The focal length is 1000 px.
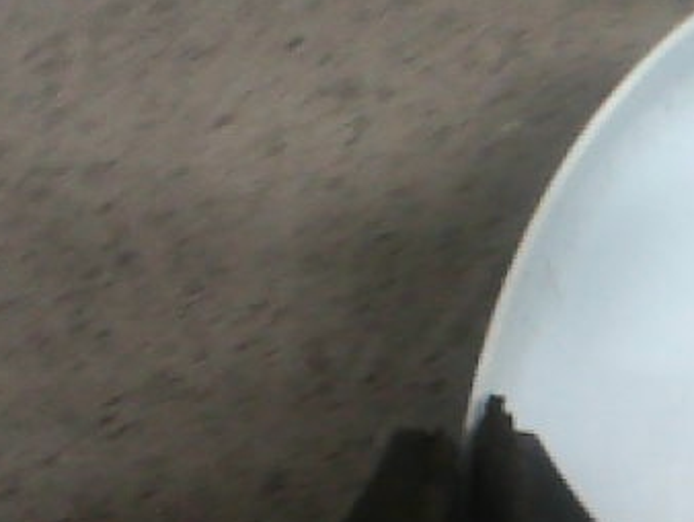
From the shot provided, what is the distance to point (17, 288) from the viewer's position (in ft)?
0.70

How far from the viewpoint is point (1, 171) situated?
0.729ft

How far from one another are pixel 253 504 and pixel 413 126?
9.2cm

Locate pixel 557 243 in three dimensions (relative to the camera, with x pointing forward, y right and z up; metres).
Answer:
(0.159, 0.034, 0.003)

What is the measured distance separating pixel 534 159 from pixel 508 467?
13.8 centimetres

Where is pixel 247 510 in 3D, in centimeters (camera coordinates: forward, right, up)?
(20.5, -2.0, -5.0)

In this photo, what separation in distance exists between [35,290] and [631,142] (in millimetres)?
123

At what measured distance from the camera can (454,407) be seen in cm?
21.4

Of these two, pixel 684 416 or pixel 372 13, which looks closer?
pixel 684 416

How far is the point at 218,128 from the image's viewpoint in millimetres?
229

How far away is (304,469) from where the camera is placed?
0.682 feet

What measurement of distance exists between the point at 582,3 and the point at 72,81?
0.12 m

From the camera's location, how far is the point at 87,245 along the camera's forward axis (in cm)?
21.8

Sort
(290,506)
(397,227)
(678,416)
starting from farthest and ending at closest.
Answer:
(397,227) > (290,506) > (678,416)

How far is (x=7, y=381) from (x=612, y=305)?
0.396 feet

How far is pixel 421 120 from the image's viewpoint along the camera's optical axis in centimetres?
23.5

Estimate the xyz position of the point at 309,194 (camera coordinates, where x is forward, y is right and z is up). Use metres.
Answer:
(0.226, -0.008, 0.015)

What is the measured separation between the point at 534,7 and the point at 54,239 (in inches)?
4.94

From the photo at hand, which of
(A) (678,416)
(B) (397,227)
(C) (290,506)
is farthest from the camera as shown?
(B) (397,227)

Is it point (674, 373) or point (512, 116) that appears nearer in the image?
point (674, 373)

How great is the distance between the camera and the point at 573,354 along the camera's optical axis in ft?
0.52

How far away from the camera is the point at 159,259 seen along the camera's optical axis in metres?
0.22
